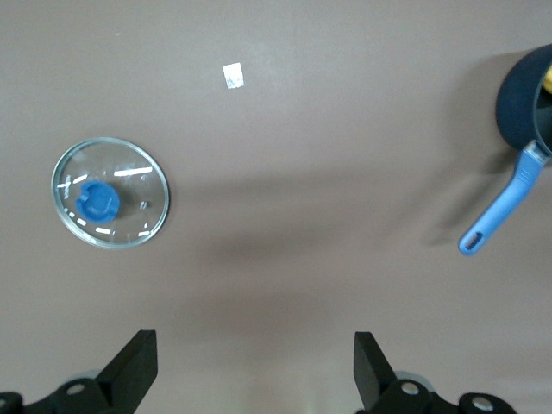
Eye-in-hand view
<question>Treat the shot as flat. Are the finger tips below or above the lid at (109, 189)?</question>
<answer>Below</answer>
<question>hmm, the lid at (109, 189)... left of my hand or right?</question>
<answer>Left</answer>
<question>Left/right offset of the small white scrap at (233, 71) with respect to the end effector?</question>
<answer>Left 2.1 in</answer>
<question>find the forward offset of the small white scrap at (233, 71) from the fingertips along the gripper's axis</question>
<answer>Roughly 12.7 in</answer>
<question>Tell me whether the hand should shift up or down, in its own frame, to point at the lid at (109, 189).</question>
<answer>Up</answer>
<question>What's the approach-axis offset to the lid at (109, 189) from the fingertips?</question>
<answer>Roughly 11.9 in</answer>
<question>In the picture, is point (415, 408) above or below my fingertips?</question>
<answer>Below</answer>
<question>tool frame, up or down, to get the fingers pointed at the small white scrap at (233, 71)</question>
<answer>Up</answer>
